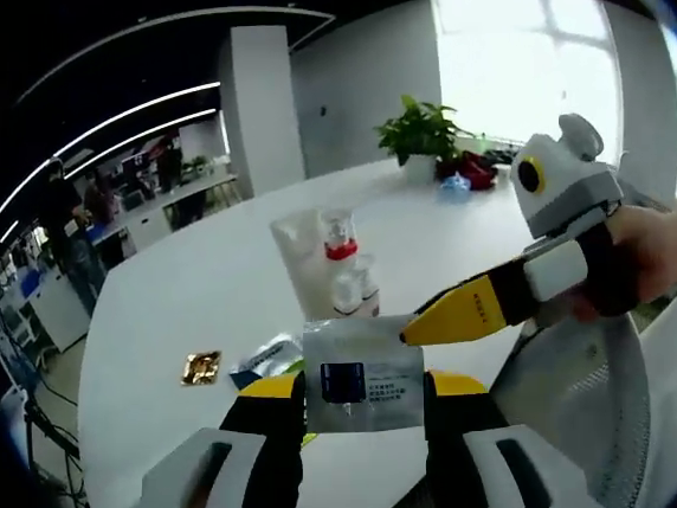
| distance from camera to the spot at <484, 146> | 127.8 centimetres |
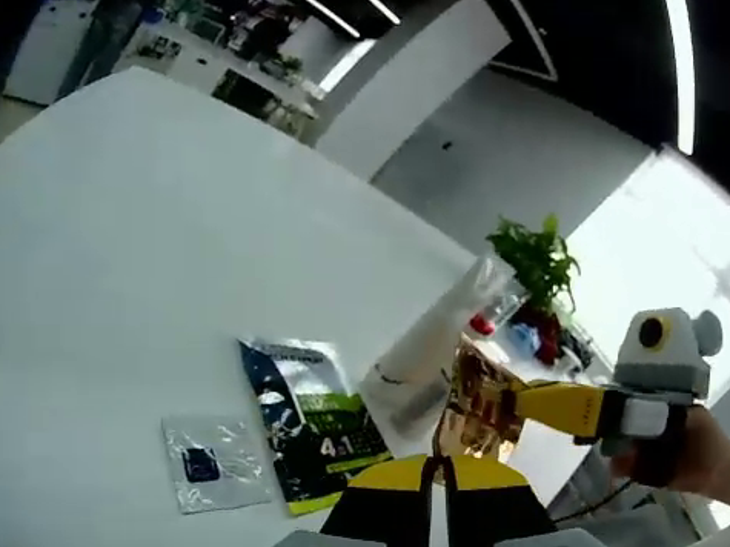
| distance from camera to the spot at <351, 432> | 25.7 centimetres |
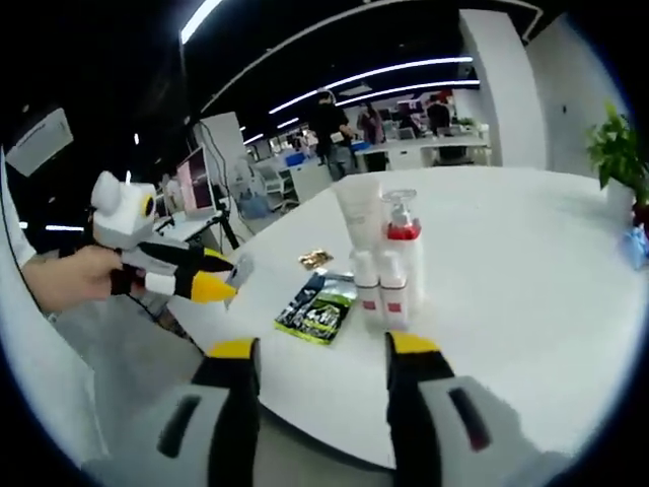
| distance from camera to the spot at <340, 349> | 25.4 centimetres |
